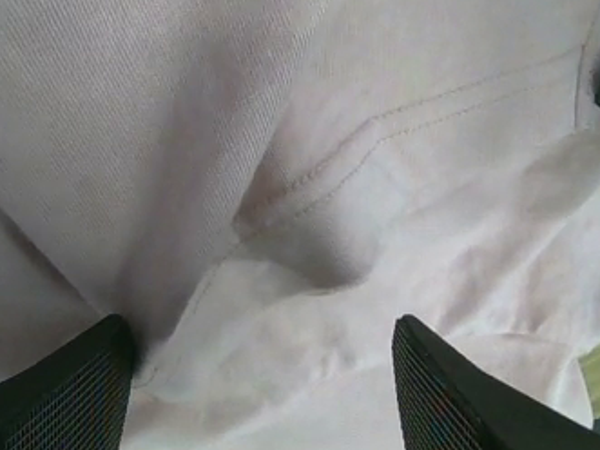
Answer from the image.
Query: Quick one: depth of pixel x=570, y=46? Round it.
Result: 20 cm
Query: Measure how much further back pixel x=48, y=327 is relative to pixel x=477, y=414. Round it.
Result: 6 cm
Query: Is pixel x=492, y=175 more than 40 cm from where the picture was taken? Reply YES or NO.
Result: NO
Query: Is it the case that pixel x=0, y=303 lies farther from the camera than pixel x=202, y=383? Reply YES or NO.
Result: NO
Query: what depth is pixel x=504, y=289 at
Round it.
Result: 23 cm
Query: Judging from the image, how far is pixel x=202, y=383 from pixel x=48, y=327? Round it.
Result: 4 cm
